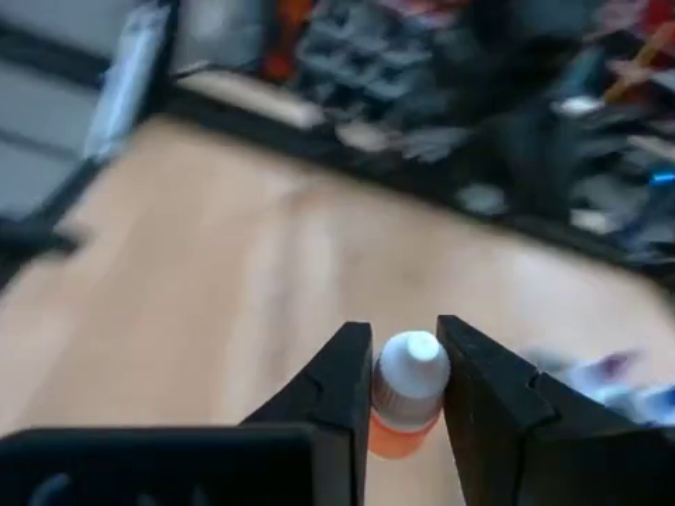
Is the orange food coloring bottle @ (407, 394) less than 50 mm away from where the picture was taken?
a) Yes b) No

b) No

What's the length of the vector from the spot at pixel (281, 151) to the orange food coloring bottle @ (407, 394)?
a) 859 mm b) 470 mm

b) 470 mm

Quick one: depth of the spot at pixel (497, 319)?
a) 208 mm b) 436 mm

b) 436 mm

